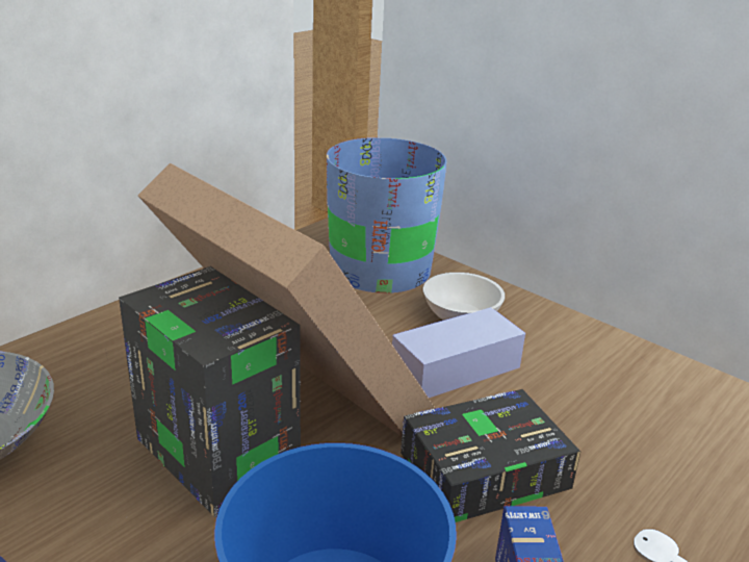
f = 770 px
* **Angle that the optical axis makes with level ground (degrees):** 29 deg
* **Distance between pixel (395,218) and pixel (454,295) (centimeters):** 10.2 centimetres
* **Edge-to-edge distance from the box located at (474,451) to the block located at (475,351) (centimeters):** 5.4 centimetres
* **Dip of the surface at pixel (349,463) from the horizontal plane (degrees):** 81 deg
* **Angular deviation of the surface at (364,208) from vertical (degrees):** 2 deg
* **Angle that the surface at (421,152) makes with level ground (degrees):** 89 deg
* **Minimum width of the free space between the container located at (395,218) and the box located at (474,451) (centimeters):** 22.6 centimetres
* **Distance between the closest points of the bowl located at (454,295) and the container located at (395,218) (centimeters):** 2.8 centimetres
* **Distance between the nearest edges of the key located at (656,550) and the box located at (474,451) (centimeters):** 5.6 centimetres
